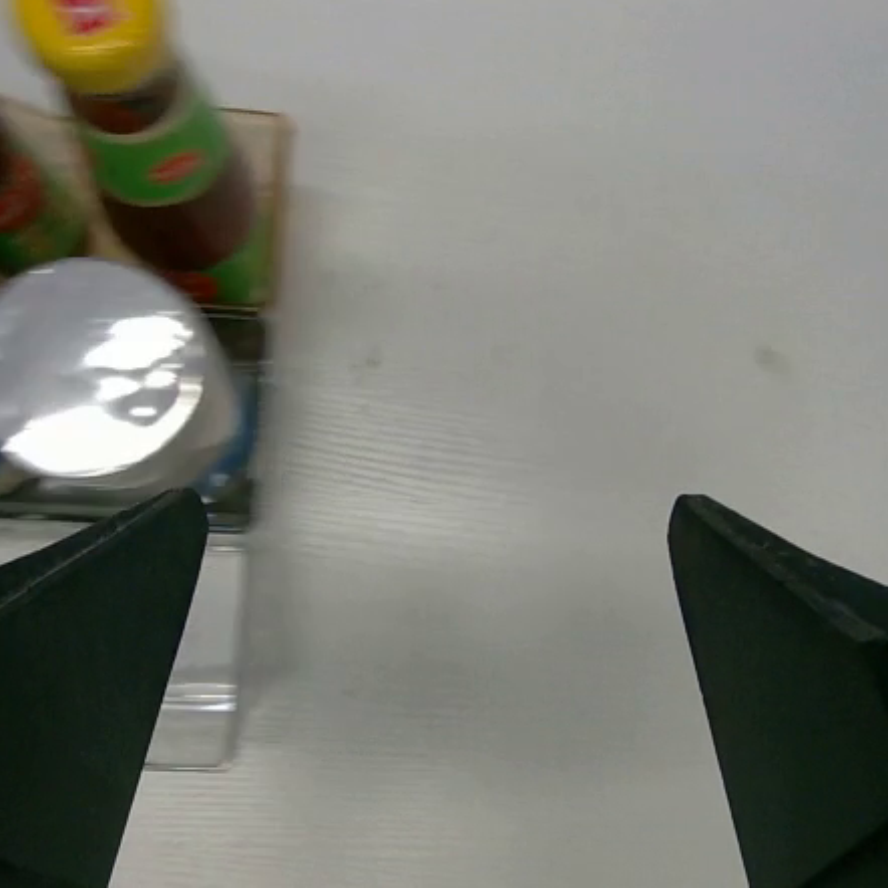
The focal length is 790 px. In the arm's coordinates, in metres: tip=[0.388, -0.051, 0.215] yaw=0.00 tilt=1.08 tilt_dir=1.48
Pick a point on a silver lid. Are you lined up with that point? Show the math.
Silver lid: pixel (91, 370)
Where the gripper would land if it went straight down: (381, 541)
Gap right in the image ≈ -0.079 m
Gap up in the image ≈ 0.036 m
Image right, in the arm's axes = (cos(yaw), sin(yaw)) = (cos(0.00), sin(0.00)) = (1.000, 0.000)
Image up, in the arm's axes = (-sin(yaw), cos(yaw)) = (0.000, 1.000)
Move = gap right × image right + gap up × image up = -0.079 × (1.000, 0.000) + 0.036 × (0.000, 1.000) = (-0.079, 0.036) m
Target = tip + move = (0.388, -0.051) + (-0.079, 0.036) = (0.309, -0.015) m
Distance to move = √((-0.079)² + 0.036²) = 0.087 m
Lined up (within 0.02 m)? 0.087 ≥ 0.02, so no
